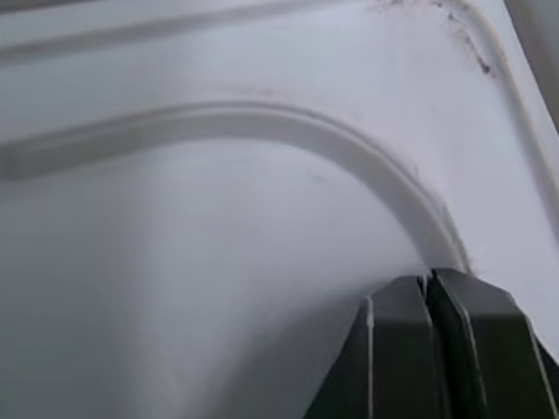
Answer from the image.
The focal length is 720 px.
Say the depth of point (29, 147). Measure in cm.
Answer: About 8.8 cm from the camera.
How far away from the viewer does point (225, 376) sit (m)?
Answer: I'd estimate 0.089 m.
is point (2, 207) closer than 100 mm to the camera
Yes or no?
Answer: yes
